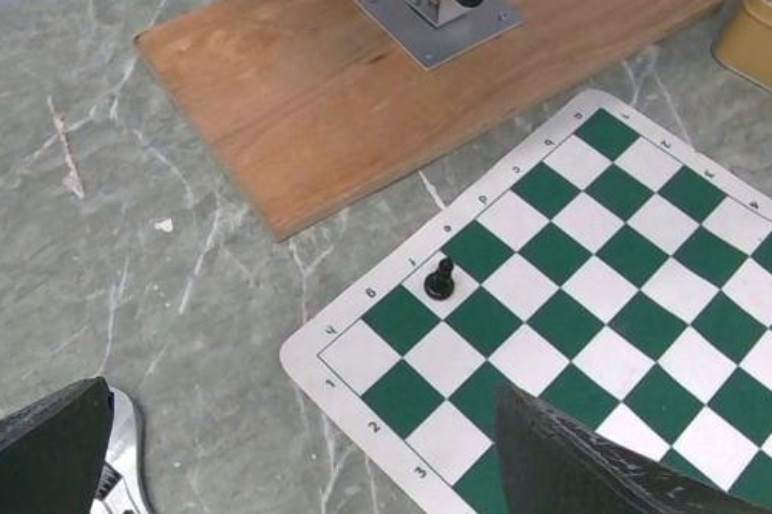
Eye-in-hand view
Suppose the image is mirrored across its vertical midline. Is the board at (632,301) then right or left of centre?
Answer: left
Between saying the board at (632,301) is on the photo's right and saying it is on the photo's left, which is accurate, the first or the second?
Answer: the first
